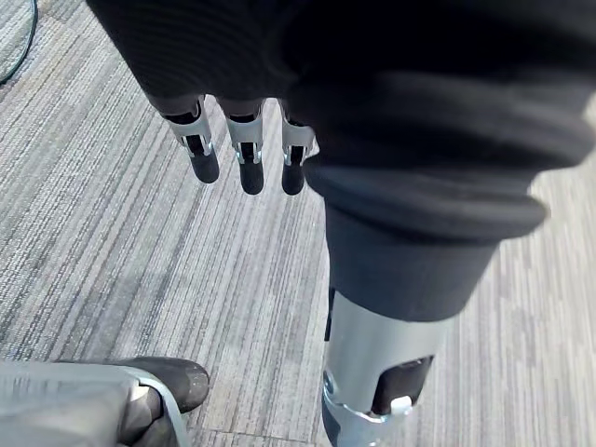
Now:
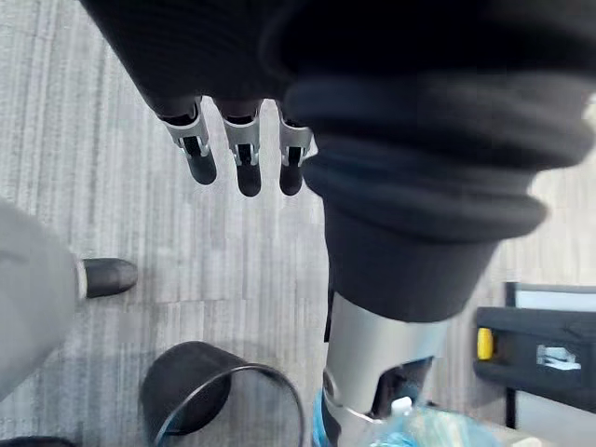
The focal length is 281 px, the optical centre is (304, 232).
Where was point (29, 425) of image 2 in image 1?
out of view
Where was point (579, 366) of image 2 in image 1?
out of view
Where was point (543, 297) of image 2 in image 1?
out of view
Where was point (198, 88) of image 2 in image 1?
on the gripper
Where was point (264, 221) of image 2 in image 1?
hidden
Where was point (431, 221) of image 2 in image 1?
on the gripper
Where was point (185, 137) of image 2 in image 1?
on the gripper
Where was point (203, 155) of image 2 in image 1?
on the gripper
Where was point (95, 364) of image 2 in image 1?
out of view
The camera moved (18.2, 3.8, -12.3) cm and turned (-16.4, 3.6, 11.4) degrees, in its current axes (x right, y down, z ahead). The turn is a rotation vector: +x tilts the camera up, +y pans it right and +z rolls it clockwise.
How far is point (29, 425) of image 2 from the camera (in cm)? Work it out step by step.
Same point in image 1: out of view, so can't triangulate
Depth by eye: about 42.6 cm
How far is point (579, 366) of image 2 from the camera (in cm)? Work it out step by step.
Same point in image 1: out of view, so can't triangulate
Depth by eye: about 95.3 cm
